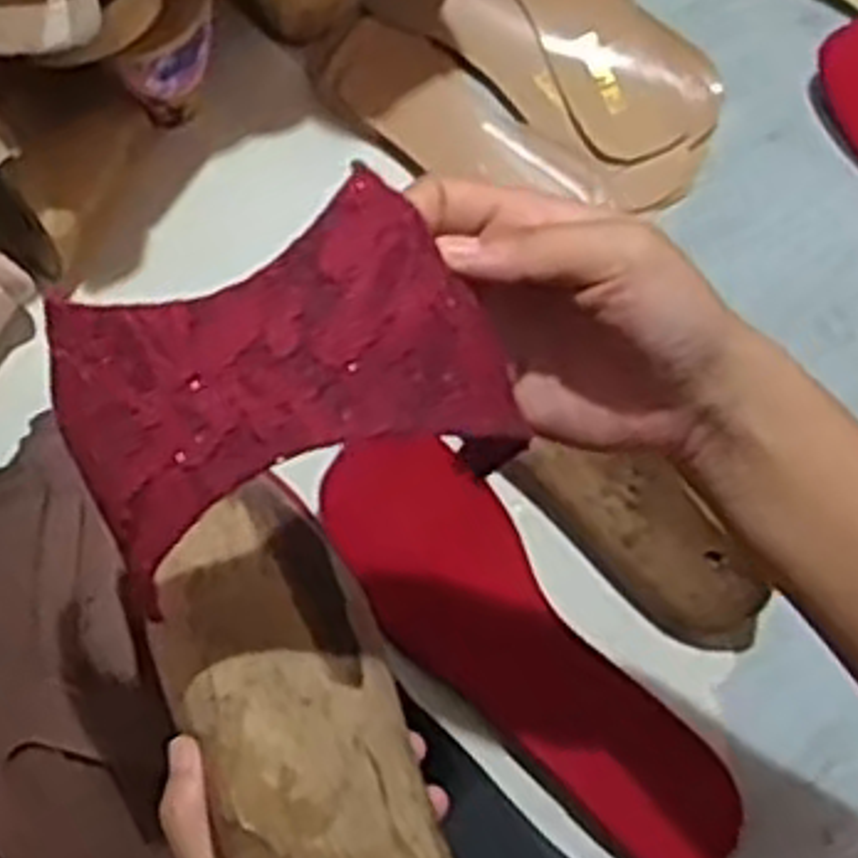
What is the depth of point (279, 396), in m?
0.376
